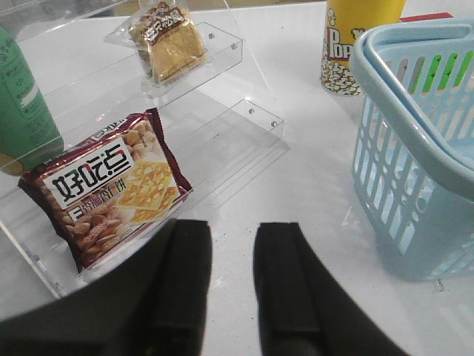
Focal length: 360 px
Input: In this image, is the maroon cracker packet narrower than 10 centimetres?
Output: No.
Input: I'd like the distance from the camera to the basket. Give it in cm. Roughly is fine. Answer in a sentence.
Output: It's 40 centimetres away.
